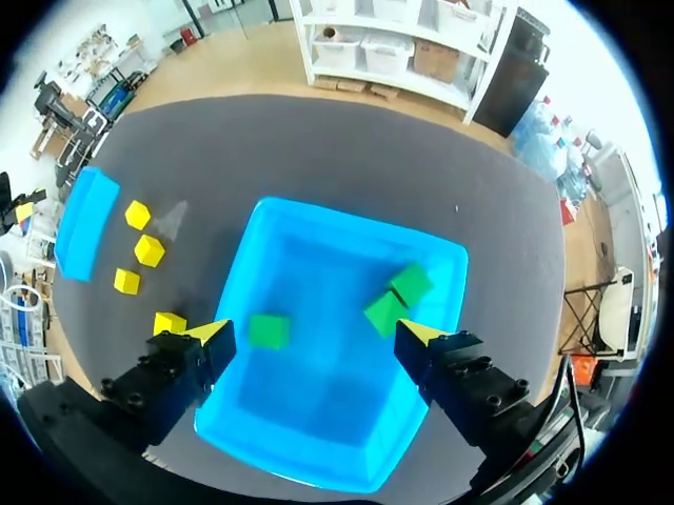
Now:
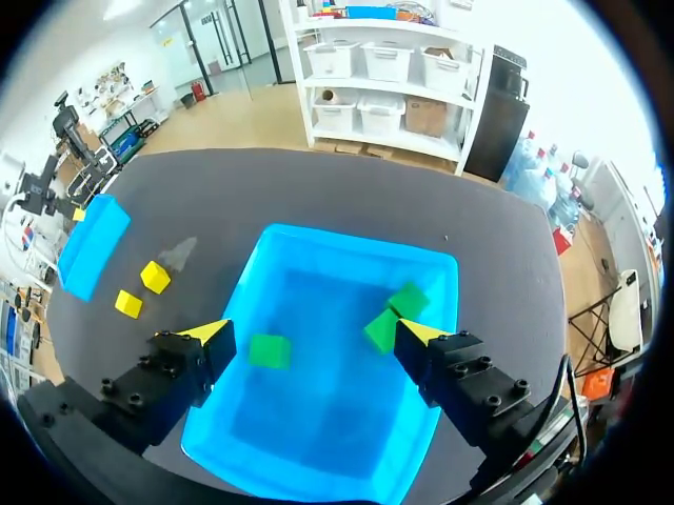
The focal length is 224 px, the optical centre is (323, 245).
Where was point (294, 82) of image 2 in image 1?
[292, 19]
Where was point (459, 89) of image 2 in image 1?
[474, 40]
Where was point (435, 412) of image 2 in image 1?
[424, 406]
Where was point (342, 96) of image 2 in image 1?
[345, 34]
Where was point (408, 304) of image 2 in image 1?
[410, 287]
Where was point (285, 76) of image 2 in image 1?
[282, 13]
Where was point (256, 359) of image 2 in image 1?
[256, 339]
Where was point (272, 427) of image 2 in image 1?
[275, 399]
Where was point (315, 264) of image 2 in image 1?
[314, 237]
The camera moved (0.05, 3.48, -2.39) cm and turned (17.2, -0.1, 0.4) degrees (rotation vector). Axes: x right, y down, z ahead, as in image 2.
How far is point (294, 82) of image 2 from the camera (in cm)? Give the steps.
In image 1: (292, 19)
Lens distortion: too large to triangulate
Estimated depth ≈ 256.0 cm
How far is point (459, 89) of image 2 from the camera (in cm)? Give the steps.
In image 1: (474, 40)
Lens distortion: too large to triangulate
Estimated depth ≈ 83.0 cm
